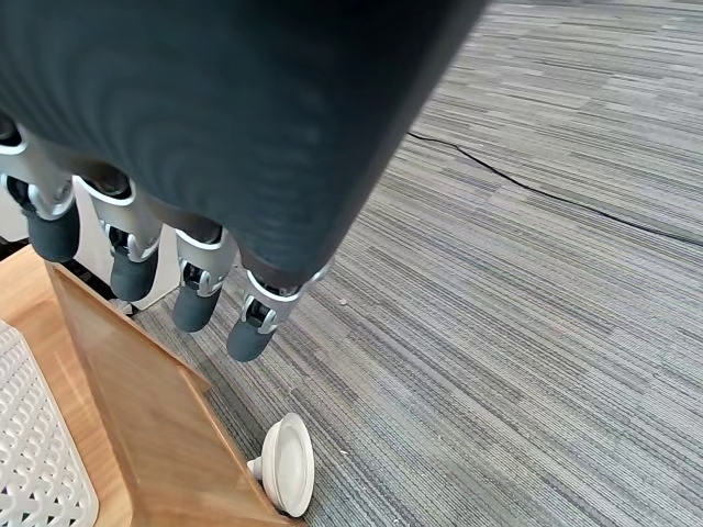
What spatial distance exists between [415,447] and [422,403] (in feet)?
0.25

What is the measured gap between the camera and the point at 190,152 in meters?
0.07

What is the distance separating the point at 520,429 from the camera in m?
0.58

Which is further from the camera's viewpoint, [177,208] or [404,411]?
[404,411]

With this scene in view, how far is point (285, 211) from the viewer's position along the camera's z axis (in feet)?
0.25

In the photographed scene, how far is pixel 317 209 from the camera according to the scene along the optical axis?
7.7 cm

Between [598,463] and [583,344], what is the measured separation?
201mm

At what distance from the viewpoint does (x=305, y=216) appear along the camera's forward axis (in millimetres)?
77

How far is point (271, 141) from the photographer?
6.5cm

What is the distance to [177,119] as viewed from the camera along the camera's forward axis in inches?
2.59

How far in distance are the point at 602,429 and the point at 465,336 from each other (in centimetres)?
25.2

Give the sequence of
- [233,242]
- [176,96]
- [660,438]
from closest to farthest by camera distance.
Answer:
[176,96] < [233,242] < [660,438]

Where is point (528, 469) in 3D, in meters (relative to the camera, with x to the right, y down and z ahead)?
(0.303, 0.295, 0.545)

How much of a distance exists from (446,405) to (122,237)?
2.044ft

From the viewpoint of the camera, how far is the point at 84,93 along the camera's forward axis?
0.214ft

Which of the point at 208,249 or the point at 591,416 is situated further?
the point at 591,416

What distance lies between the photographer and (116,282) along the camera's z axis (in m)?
0.14

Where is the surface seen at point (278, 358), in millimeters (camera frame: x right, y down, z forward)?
(-125, 172, 763)

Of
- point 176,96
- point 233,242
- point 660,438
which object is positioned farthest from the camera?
point 660,438

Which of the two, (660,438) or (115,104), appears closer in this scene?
(115,104)

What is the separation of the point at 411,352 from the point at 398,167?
602mm

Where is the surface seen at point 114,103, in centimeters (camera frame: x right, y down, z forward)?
(-4.2, -3.3, 6.6)
